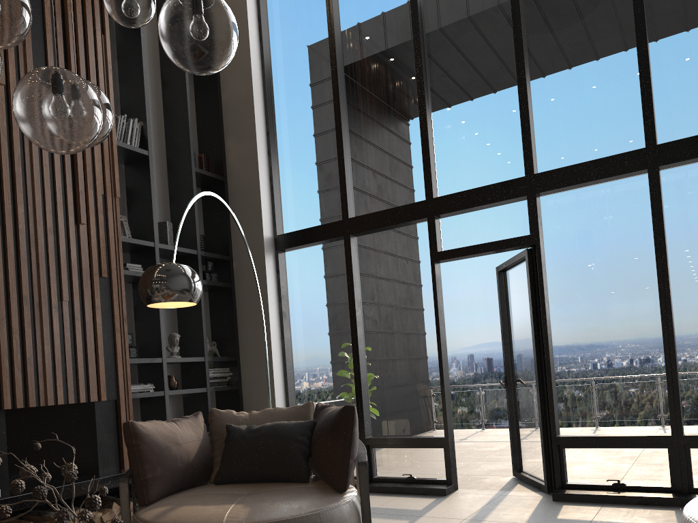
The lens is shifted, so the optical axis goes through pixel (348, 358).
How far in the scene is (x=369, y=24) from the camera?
5.53 meters

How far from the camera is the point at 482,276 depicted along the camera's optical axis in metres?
22.8

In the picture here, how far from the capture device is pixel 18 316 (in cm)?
403

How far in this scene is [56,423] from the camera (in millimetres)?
4424

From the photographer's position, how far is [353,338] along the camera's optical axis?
555 cm

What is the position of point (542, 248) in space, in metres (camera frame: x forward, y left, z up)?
(4.69, -1.52, 0.86)

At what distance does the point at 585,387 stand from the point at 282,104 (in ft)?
13.3

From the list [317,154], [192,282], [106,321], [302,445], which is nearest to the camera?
[192,282]

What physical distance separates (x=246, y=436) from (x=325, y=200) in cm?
284

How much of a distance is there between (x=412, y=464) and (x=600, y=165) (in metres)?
2.86

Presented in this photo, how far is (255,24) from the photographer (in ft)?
19.8

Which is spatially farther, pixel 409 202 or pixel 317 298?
pixel 317 298

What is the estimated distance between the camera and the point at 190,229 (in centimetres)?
574

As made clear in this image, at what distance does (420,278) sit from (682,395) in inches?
89.0

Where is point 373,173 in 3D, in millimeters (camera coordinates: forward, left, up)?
(5536, -225, 1720)

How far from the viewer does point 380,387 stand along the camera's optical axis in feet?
18.2

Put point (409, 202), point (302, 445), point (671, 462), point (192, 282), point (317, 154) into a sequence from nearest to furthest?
point (192, 282) → point (302, 445) → point (671, 462) → point (409, 202) → point (317, 154)

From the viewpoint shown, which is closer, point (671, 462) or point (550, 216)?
point (671, 462)

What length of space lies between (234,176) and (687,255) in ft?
13.7

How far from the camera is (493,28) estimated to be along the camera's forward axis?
4916 mm

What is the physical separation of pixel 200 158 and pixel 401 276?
2443 mm

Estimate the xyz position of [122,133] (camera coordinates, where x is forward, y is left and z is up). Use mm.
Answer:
(5123, 1946, 1937)

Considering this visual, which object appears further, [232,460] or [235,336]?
[235,336]
